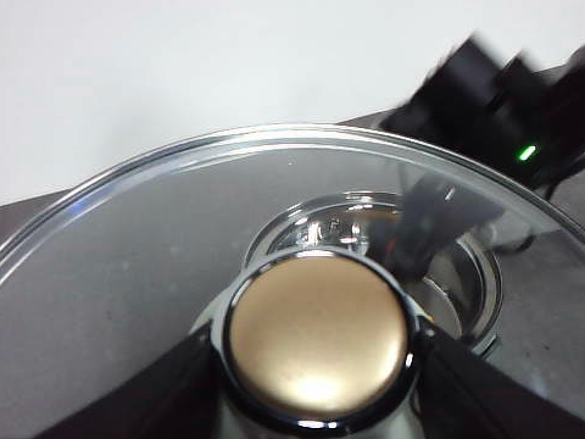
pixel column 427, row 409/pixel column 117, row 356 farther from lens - pixel column 117, row 356
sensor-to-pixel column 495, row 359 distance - 564 mm
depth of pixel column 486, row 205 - 201 mm
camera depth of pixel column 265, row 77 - 849 mm
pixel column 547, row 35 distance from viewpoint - 1004 mm
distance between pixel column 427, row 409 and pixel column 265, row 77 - 785 mm
